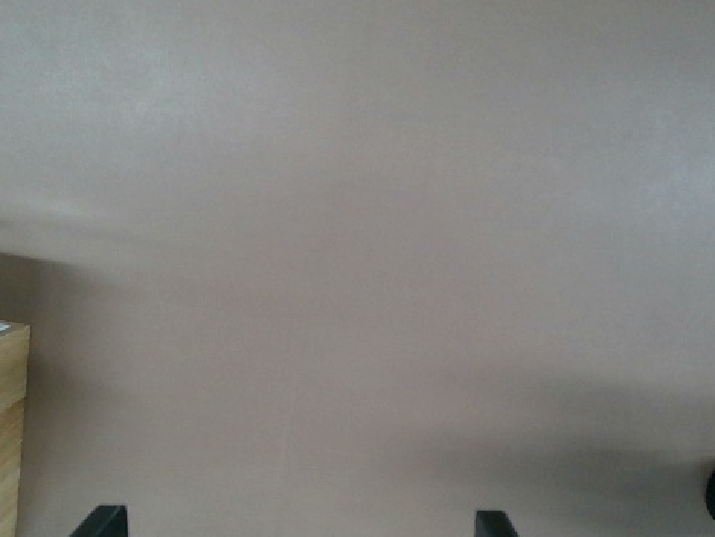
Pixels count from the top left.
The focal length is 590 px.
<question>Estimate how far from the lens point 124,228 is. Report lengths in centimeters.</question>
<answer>Roughly 55.4 centimeters from the viewpoint.</answer>
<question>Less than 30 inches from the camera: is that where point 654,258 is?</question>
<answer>Yes</answer>
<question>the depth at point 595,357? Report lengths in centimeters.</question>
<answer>About 57.6 centimeters from the camera.</answer>
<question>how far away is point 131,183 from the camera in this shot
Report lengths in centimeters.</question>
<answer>54.9 centimeters.</answer>
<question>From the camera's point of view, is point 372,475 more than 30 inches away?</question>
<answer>No</answer>
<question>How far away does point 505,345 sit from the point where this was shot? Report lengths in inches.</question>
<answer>22.6 inches from the camera.</answer>
